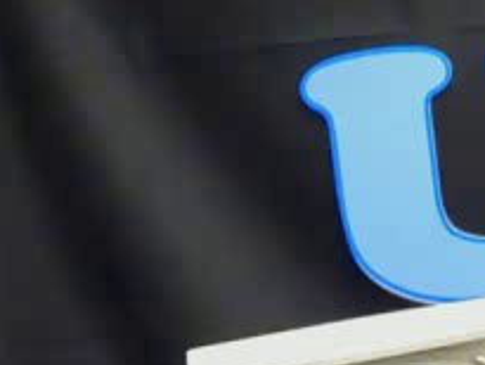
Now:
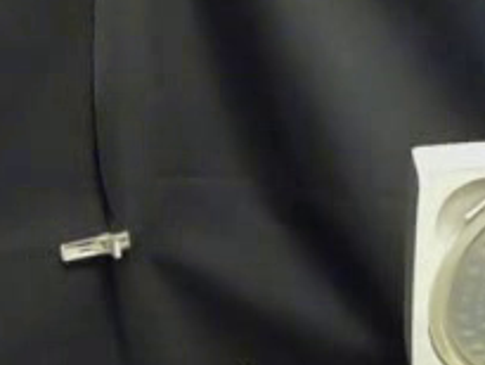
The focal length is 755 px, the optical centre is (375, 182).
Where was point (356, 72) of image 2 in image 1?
[195, 233]
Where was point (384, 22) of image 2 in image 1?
[214, 172]
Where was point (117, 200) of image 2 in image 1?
out of view
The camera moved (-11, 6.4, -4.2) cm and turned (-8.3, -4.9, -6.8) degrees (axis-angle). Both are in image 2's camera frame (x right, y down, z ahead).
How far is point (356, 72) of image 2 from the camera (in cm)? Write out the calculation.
Match in image 1: (195, 233)
Lens distortion: too large to triangulate
Depth by eye ≈ 89.0 cm
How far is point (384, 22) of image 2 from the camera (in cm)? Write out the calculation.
Match in image 1: (214, 172)
Lens distortion: too large to triangulate
Depth by eye ≈ 87.8 cm
